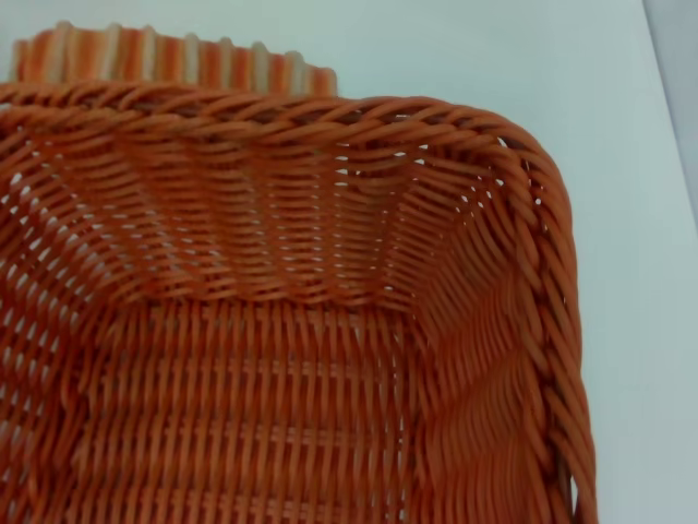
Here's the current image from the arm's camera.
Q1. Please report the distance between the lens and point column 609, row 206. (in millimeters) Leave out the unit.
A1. 376

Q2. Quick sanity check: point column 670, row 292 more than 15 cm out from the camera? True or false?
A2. true

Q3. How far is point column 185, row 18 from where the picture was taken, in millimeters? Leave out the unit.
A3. 365

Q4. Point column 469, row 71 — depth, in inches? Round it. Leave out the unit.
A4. 15

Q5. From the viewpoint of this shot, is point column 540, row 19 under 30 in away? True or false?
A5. true

